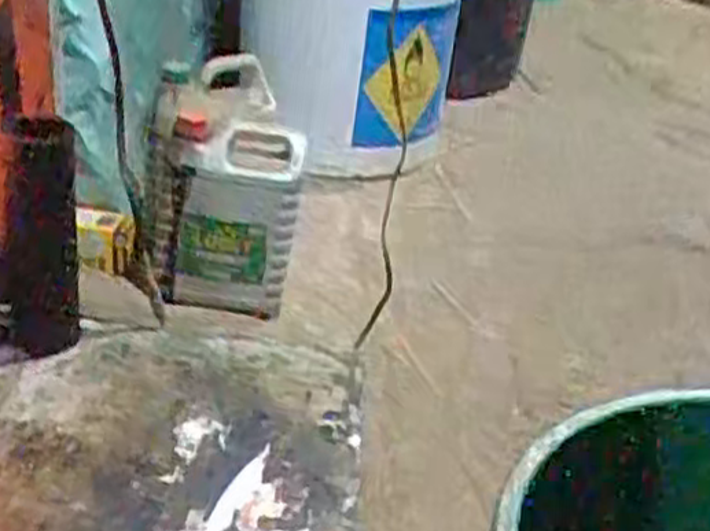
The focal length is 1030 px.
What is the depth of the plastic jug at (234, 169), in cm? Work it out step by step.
Edges: (234, 54), (216, 309)
True size ≈ 32.0 cm
Size in the image = √((234 − 216)² + (309 − 54)²) = 256 px
Distance from the camera = focal length × true size ÷ size in the image = 1030 × 32.0 ÷ 256 = 128.8 cm
